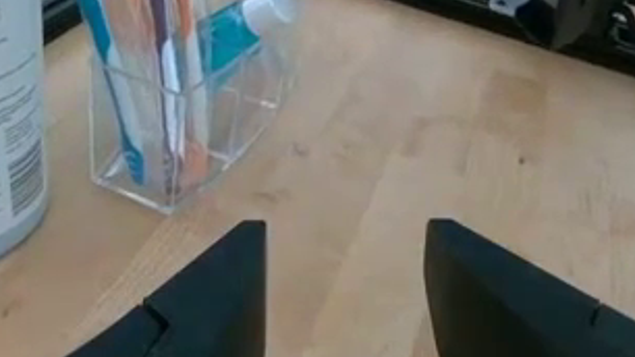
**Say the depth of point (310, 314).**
It's about 0.326 m away.

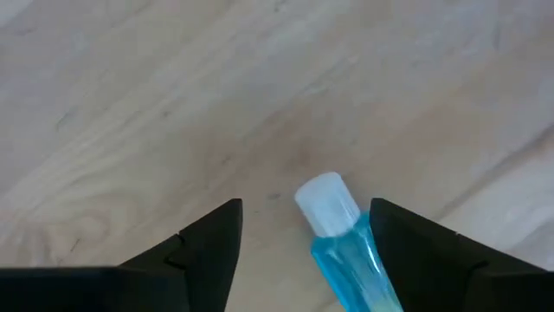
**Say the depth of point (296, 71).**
It's about 0.127 m away.

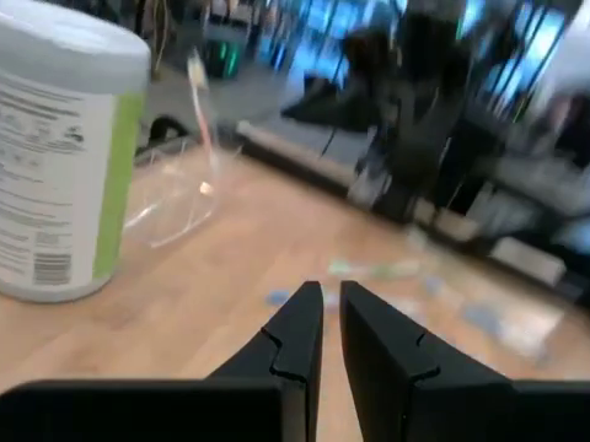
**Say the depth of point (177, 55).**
It's about 4.652 m away.

